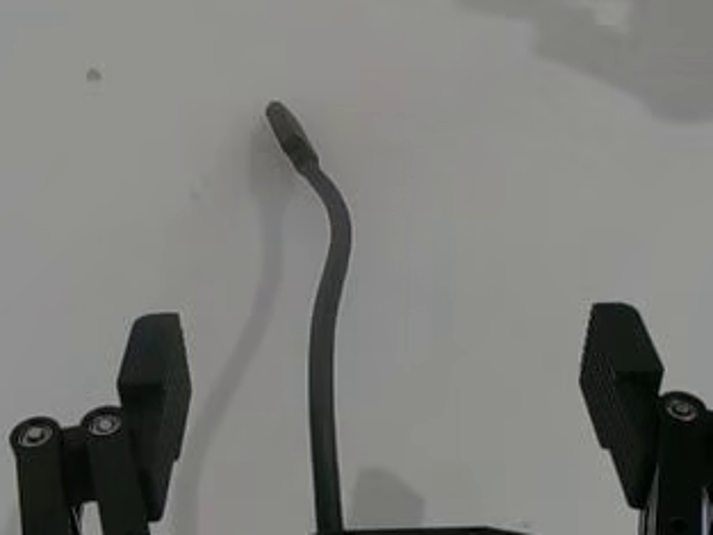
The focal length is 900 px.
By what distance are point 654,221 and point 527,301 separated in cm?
5.8

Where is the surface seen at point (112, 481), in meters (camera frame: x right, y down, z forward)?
(-0.039, 0.034, 0.143)

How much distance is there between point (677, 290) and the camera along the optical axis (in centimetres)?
31.8

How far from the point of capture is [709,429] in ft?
0.48

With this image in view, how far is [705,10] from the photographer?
384 mm

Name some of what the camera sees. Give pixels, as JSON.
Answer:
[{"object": "data cable", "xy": [331, 301]}]

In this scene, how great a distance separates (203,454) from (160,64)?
7.30 inches

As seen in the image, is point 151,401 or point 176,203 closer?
point 151,401

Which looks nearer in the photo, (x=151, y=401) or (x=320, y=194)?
(x=151, y=401)

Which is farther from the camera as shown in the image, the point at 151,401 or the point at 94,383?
the point at 94,383

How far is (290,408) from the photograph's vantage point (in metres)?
0.32

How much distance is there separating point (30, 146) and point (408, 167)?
0.536 feet

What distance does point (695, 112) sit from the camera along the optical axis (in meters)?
0.36

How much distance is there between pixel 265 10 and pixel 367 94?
0.237ft

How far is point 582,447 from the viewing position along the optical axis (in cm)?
29.9

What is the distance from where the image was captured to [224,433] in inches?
12.38

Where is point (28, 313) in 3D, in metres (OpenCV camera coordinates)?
(-0.125, 0.017, 0.344)

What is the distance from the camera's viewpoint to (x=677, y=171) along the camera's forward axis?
0.34 m
